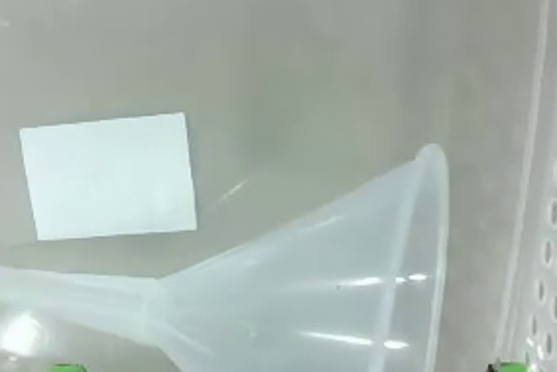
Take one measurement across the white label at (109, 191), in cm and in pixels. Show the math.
Actual size ≈ 3.5 cm
Edge pixels: (103, 121), (113, 235)
Size in the image = sqrt((113 - 103)^2 + (235 - 121)^2) = 114 px
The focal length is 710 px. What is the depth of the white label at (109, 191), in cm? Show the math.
Depth = focal length * actual size / size in the image = 710 * 3.5 / 114 = 21.8 cm
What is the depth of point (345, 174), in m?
0.21
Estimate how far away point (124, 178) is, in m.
0.21
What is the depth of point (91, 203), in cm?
21.3
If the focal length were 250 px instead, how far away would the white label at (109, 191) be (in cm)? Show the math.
Depth = focal length * actual size / size in the image = 250 * 3.5 / 114 = 7.7 cm
